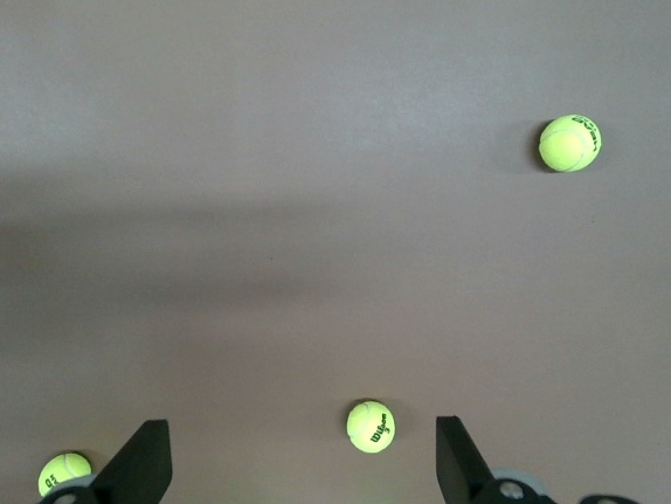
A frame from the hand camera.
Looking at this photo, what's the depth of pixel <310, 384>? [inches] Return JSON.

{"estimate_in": 25.9}

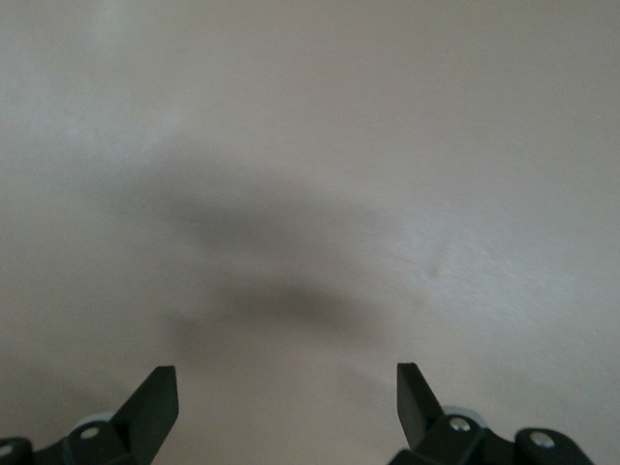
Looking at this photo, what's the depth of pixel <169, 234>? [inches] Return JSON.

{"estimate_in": 10.1}

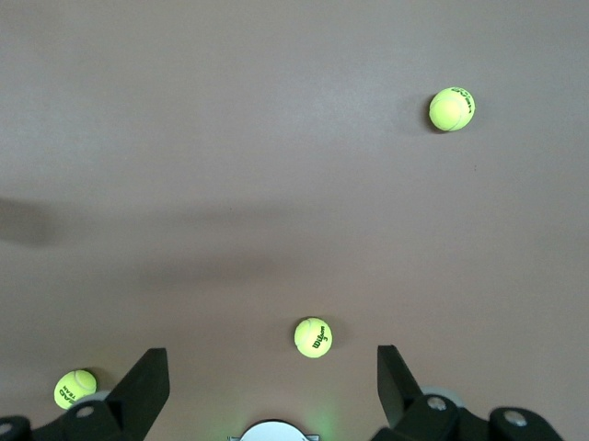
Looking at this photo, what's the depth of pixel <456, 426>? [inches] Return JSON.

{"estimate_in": 3.8}

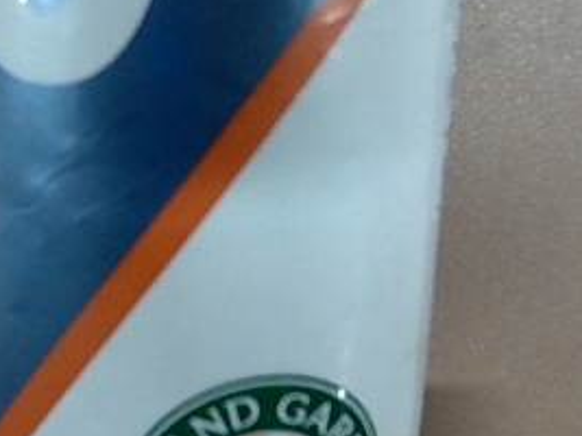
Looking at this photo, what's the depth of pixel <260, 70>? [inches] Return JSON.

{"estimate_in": 3.1}

